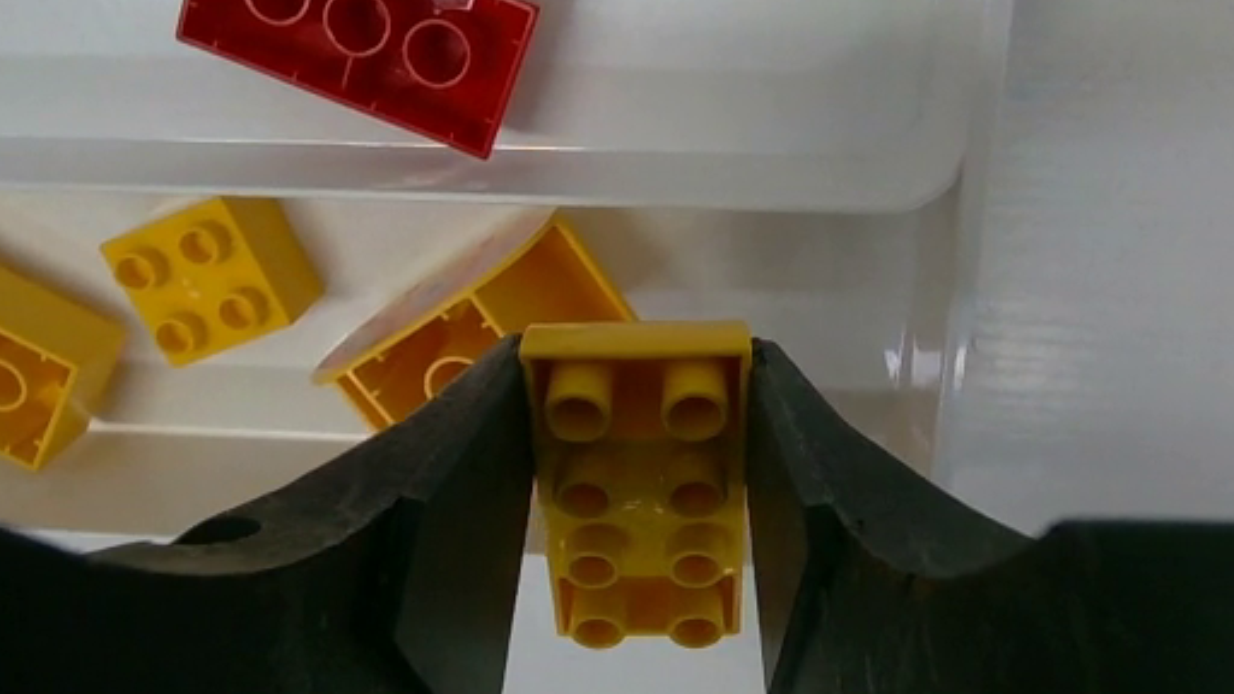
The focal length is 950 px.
> If a detector's box for the yellow brick at x=218, y=273 landed squarely on the yellow lego at x=637, y=403, is the box displaced to the right or left of where it belongs?
A. right
B. left
A
> Suppose the yellow lego at x=637, y=403 was accidentally set down in the yellow brick at x=218, y=273's spot. To return it, should it go left or right in this view?
A. left
B. right
B
> If the yellow brick at x=218, y=273 and the yellow lego at x=637, y=403 were lined up directly in front of the lens without changing how far each is from it, which would stay fully visible, the yellow brick at x=218, y=273 or the yellow lego at x=637, y=403?
A. the yellow brick
B. the yellow lego
B
> If you spun the picture half a turn, which of the yellow lego at x=637, y=403 or the yellow brick at x=218, y=273 would sit higher in the frame?
A. the yellow lego
B. the yellow brick
A
